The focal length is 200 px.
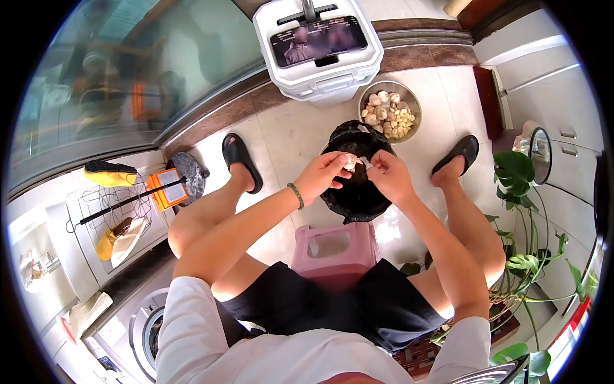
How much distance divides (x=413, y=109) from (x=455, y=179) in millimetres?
301

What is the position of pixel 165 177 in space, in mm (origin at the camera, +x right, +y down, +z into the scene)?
(-662, -99, 728)

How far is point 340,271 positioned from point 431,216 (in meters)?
0.31

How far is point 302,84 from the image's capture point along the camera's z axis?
0.29m

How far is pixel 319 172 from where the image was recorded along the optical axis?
360 millimetres

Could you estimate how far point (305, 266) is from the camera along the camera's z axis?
1.990 ft

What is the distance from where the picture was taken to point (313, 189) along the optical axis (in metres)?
0.36

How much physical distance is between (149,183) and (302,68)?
0.89m

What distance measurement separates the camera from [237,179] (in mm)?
699

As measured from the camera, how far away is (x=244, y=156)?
787 millimetres

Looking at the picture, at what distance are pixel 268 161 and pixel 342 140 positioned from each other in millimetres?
313

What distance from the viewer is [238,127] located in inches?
30.87

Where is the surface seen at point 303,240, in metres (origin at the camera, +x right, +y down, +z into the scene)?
(-0.024, 0.161, 0.753)

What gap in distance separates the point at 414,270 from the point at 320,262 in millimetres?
535

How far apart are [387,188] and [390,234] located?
87.9cm

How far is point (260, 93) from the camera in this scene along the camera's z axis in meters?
0.69

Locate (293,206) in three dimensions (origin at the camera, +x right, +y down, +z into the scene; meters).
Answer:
(-0.029, 0.013, 0.360)

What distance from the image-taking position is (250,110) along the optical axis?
73.5 cm
